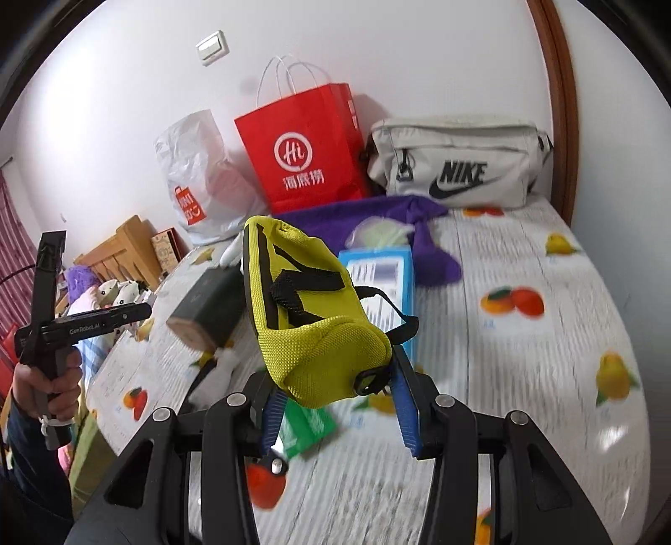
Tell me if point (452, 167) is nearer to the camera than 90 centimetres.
Yes.

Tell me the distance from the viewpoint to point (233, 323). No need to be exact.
About 35 centimetres.

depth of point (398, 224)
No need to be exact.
About 38 centimetres.

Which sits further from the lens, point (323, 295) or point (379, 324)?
Point (379, 324).

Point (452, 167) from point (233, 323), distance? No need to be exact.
About 44 centimetres.

